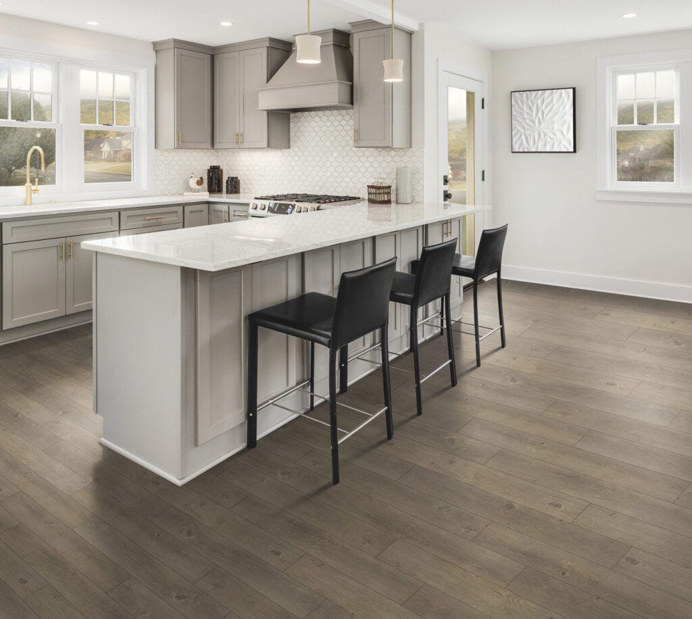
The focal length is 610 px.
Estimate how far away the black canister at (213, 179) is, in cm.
662.9
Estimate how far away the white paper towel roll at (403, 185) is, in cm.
512.9
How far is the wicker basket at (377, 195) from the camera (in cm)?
510.5
